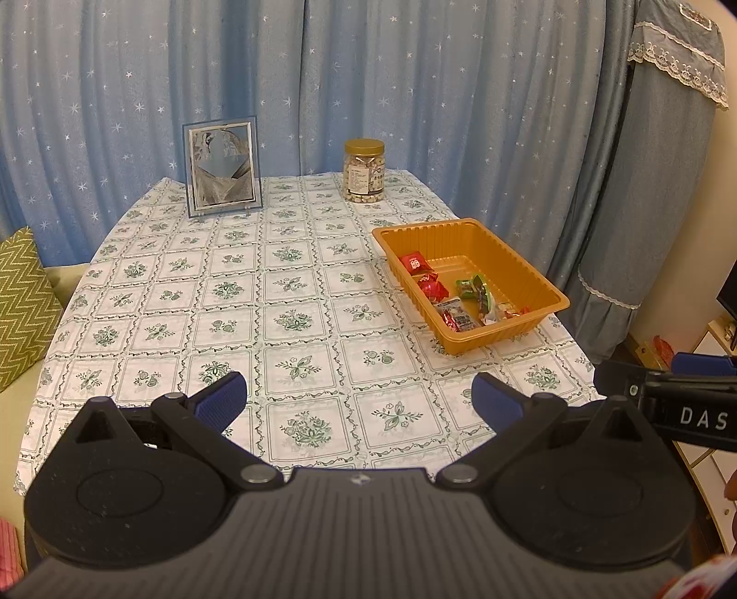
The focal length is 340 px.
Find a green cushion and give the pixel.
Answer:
(21, 299)

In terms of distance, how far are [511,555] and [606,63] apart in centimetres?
157.3

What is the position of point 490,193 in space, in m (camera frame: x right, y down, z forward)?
(0.465, -0.349, 1.128)

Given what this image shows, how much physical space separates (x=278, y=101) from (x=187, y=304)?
637 millimetres

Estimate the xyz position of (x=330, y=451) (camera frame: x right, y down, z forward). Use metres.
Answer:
(-0.030, 0.163, 0.327)

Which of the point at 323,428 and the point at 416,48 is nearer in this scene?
the point at 323,428

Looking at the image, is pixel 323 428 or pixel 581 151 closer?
pixel 323 428

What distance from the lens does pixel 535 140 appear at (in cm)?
115.0

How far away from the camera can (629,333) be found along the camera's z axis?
1.404 m

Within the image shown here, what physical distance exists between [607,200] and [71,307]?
1703mm

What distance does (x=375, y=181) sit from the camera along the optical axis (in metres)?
0.784

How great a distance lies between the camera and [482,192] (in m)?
1.135

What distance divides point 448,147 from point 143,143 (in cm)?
99.6

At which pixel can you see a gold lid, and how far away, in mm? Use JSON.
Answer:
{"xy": [364, 146], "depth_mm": 751}

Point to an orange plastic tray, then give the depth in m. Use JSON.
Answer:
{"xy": [520, 270], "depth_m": 0.510}

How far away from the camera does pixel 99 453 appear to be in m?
0.054

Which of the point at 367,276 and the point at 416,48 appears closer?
the point at 367,276

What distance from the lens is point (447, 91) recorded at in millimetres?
973

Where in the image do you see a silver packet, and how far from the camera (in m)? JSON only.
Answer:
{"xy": [458, 316], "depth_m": 0.465}

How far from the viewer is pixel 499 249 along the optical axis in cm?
55.4

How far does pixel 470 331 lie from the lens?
38.3 centimetres
